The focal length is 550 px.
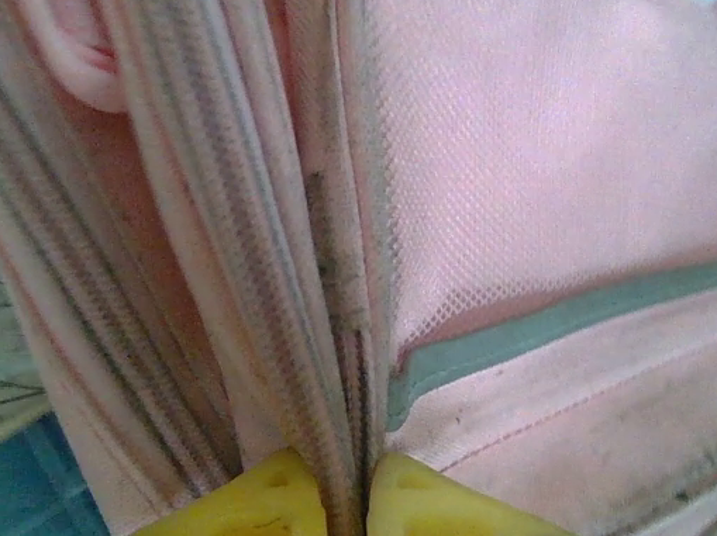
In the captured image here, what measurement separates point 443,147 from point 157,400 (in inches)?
2.93

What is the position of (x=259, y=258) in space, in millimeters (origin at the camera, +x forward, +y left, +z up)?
(77, 14, 1)

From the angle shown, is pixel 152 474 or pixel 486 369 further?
pixel 486 369

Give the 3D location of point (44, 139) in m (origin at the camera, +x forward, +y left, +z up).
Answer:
(0.079, 0.046, 0.019)

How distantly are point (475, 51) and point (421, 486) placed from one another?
3.66 inches

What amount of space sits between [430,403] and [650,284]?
0.091m

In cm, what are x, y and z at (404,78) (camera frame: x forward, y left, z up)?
(10.8, -0.9, 3.7)

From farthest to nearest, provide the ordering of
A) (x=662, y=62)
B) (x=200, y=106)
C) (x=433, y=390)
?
(x=662, y=62) > (x=433, y=390) > (x=200, y=106)

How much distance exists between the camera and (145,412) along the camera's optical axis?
9.0 centimetres

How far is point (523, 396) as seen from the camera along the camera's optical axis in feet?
0.441

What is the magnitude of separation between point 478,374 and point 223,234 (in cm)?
7.5

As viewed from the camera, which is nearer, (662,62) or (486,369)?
(486,369)

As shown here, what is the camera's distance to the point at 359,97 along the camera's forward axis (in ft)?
0.309

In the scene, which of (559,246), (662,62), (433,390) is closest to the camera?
(433,390)

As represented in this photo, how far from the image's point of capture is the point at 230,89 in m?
0.074

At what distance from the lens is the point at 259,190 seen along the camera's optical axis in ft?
0.252

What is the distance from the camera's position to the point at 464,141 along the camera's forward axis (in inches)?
4.72

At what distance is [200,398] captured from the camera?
9.6cm

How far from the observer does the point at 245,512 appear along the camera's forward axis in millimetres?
71

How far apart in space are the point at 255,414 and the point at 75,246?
3.9cm

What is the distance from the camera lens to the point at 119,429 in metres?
0.090

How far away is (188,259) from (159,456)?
0.120 feet

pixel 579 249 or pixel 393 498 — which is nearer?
pixel 393 498
